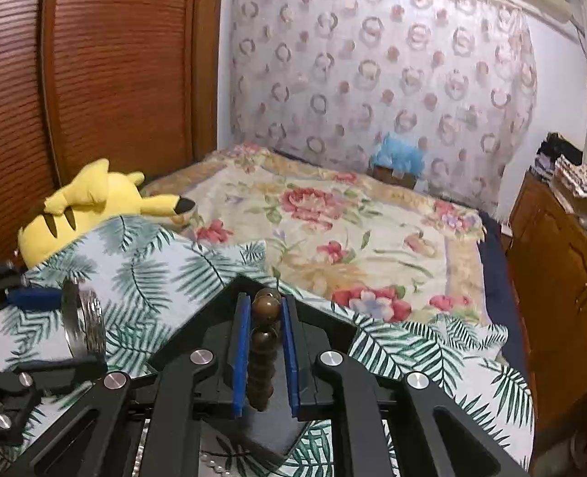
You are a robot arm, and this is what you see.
Query: Estimate depth: the spot at 276,123. [metres] Round it. Answer in a sentence.
Result: The spot at 276,123 sits about 2.1m away.
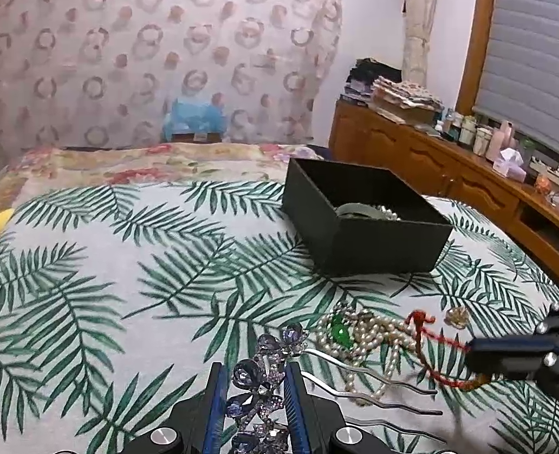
Query: Estimate depth: the purple jewelled hair comb located at 257,403. [metres] Round it. Answer in a sentence.
Result: The purple jewelled hair comb located at 257,403 sits about 0.1m away.
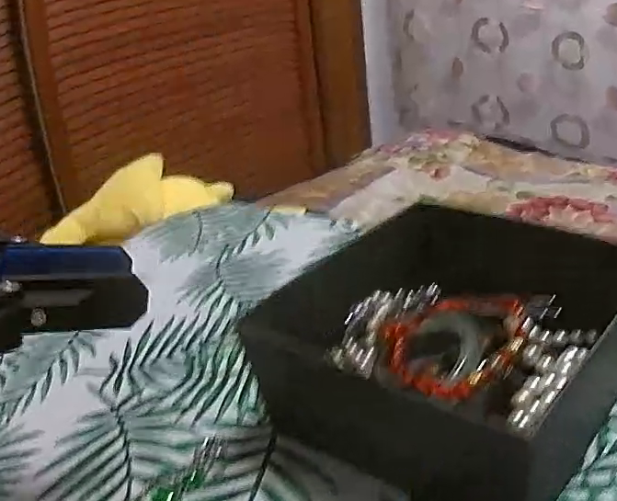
Query: Estimate depth: the spot at 54,138. [metres] Round it. Answer in a sentence.
Result: The spot at 54,138 sits about 1.0m away.
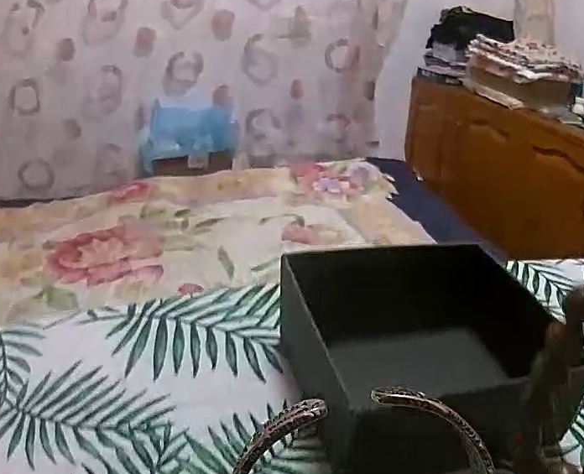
Query: Estimate depth: the open black box located at 416,340. [metres] Round it. Answer in a sentence.
Result: The open black box located at 416,340 sits about 0.3m away.
